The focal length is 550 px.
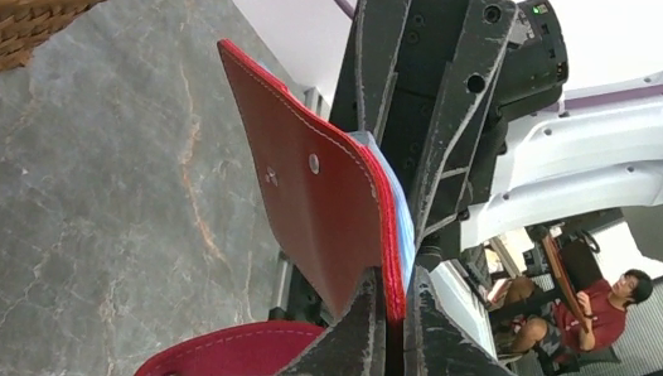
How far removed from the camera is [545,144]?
15.13 inches

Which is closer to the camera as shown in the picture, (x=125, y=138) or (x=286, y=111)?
(x=286, y=111)

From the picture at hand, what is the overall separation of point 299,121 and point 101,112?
0.247 m

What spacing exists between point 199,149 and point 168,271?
12.5 cm

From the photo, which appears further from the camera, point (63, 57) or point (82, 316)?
point (63, 57)

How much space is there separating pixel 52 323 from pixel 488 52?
0.239 meters

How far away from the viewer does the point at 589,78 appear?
2.338 ft

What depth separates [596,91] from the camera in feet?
1.294

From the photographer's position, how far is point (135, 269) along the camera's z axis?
33.6cm

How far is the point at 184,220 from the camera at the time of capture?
0.396 m

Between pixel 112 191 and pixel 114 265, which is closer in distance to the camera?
pixel 114 265

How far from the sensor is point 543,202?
0.437 metres

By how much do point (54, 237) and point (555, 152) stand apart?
327 mm

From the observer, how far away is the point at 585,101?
15.18 inches

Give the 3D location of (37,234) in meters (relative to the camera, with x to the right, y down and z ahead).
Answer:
(-0.146, 0.024, 0.293)

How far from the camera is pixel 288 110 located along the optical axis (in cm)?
17.4

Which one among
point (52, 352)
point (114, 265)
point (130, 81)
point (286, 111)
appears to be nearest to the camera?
point (286, 111)

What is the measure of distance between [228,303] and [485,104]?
0.242 metres

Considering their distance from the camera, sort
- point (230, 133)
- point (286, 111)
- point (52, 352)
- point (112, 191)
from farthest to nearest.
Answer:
1. point (230, 133)
2. point (112, 191)
3. point (52, 352)
4. point (286, 111)

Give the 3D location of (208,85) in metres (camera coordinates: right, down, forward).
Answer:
(-0.107, -0.091, 0.508)

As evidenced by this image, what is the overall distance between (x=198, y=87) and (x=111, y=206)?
17.8 cm

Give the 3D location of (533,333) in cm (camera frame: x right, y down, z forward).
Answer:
(132.1, 95.2, 338.6)

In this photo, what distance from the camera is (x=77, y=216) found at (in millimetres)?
319
